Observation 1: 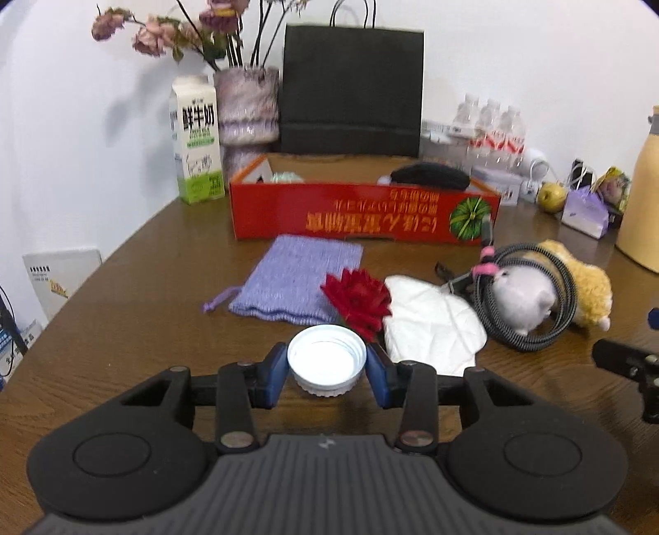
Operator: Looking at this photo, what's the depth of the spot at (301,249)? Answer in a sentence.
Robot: The distance from the camera to the spot at (301,249) is 327 mm.
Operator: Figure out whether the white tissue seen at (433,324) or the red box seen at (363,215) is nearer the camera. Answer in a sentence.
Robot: Looking at the red box seen at (363,215) and the white tissue seen at (433,324), what sits nearer the lens is the white tissue.
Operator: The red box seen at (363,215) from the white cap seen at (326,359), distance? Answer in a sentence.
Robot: The direct distance between the red box seen at (363,215) and the white cap seen at (326,359) works out to 229 mm.
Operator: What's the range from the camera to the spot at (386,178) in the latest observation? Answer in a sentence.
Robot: Relative to the camera, the spot at (386,178) in the latest observation sits at a depth of 432 mm.
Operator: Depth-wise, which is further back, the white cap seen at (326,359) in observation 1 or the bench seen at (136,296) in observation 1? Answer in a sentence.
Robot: Comparing the bench seen at (136,296) in observation 1 and the white cap seen at (326,359) in observation 1, the more distant object is the bench.
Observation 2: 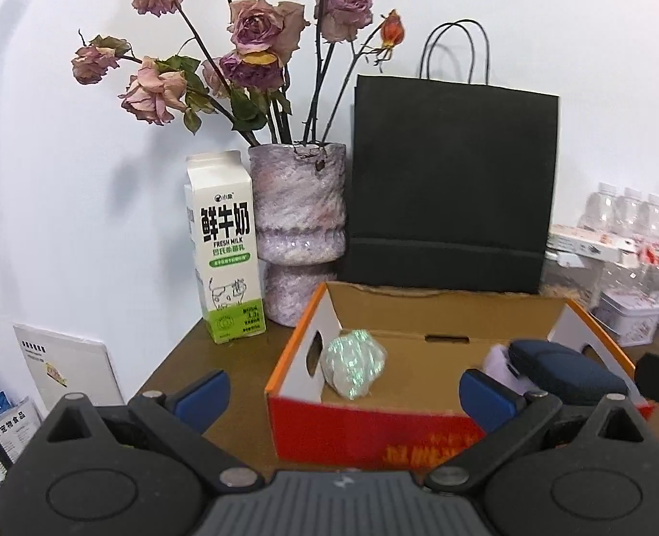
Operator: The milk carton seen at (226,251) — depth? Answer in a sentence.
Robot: The milk carton seen at (226,251) is at a depth of 419 mm.
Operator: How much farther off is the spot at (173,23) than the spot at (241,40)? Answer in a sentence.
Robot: Measured from the camera, the spot at (173,23) sits behind the spot at (241,40) by 186 mm.
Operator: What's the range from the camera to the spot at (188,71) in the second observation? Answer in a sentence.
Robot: The distance between the lens and the spot at (188,71) in the second observation is 378 mm.
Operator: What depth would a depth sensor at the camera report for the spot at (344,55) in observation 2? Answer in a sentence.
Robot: The spot at (344,55) in observation 2 has a depth from the camera of 468 mm.
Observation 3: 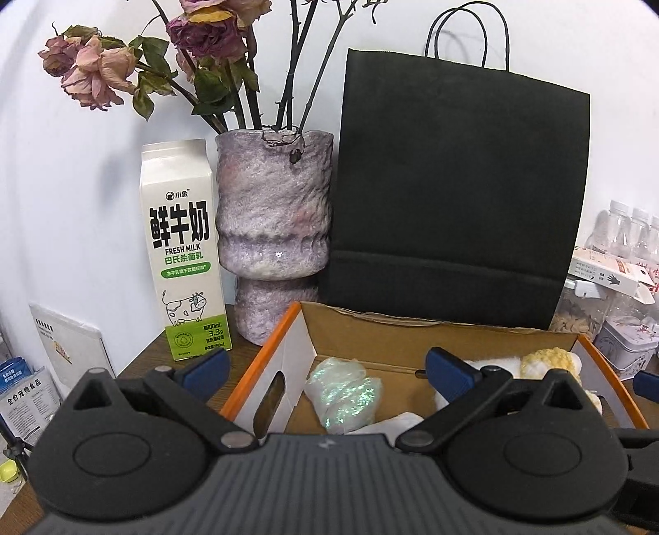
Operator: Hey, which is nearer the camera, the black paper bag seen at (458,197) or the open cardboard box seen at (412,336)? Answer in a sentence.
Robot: In the comparison between the black paper bag seen at (458,197) and the open cardboard box seen at (412,336), the closer to the camera is the black paper bag.
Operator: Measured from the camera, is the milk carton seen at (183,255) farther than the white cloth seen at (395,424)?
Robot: Yes.
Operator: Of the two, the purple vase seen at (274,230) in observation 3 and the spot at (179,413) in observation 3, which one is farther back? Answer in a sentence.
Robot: Of the pair the purple vase seen at (274,230) in observation 3 and the spot at (179,413) in observation 3, the one farther out is the purple vase seen at (274,230) in observation 3.
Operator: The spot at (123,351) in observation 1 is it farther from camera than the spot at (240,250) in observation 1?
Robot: No.
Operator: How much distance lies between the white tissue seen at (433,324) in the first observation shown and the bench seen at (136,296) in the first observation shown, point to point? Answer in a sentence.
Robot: The Euclidean distance from the white tissue seen at (433,324) in the first observation shown to the bench seen at (136,296) in the first observation shown measures 265 mm.
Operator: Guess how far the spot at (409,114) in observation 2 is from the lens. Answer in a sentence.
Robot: The range from the camera to the spot at (409,114) in observation 2 is 391 mm.
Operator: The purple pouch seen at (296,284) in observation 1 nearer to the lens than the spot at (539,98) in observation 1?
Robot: Yes.
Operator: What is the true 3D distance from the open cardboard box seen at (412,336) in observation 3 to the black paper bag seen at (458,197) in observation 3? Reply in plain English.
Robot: Straight-line distance, the open cardboard box seen at (412,336) in observation 3 to the black paper bag seen at (458,197) in observation 3: 144 mm.
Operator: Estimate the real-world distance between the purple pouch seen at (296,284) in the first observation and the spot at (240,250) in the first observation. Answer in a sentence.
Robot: The straight-line distance between the purple pouch seen at (296,284) in the first observation and the spot at (240,250) in the first observation is 109 mm.
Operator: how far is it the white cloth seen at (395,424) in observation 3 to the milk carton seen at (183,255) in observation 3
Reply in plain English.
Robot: Straight-line distance, the white cloth seen at (395,424) in observation 3 to the milk carton seen at (183,255) in observation 3: 250 mm.
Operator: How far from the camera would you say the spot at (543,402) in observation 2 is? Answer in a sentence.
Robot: From where the picture was taken, the spot at (543,402) in observation 2 is about 83 mm away.
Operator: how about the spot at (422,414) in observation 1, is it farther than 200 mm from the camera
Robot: No.
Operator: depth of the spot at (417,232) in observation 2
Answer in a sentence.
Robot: The camera depth at the spot at (417,232) in observation 2 is 430 mm.
